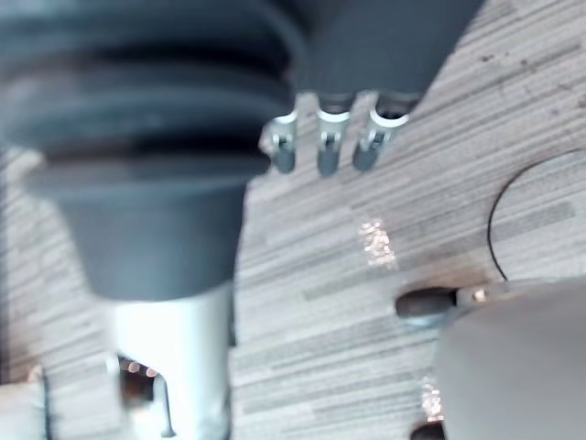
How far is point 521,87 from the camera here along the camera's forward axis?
50.5 cm

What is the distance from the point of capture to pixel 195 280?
5.7cm

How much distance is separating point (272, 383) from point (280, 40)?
654mm

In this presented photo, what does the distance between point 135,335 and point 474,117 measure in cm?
65.0

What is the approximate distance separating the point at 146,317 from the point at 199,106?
0.147 ft

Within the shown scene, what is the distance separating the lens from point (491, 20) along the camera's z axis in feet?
1.74

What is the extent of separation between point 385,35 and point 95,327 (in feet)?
3.31

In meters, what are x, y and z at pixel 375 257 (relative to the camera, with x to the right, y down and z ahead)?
(0.180, 0.052, 0.549)

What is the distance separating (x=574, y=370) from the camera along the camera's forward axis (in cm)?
13.7

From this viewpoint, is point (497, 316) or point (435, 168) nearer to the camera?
point (497, 316)

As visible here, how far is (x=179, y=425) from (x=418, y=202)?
0.56 meters

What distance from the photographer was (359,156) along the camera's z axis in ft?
0.51

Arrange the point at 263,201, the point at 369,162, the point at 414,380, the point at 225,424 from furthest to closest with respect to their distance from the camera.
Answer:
the point at 263,201
the point at 414,380
the point at 369,162
the point at 225,424

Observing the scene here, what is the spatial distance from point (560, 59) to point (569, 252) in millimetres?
351

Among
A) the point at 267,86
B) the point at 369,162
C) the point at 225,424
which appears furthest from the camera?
the point at 369,162

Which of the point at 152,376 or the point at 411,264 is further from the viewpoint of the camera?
the point at 411,264

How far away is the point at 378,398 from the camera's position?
1.721ft

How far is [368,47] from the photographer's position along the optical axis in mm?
65

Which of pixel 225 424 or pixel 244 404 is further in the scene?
pixel 244 404

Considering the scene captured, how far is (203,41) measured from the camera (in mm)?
44

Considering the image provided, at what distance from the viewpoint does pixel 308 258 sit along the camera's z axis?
60.1 cm

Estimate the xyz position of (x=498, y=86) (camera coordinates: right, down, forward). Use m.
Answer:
(0.401, -0.271, 0.517)

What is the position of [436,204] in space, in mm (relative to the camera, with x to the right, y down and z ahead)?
(291, -50, 534)
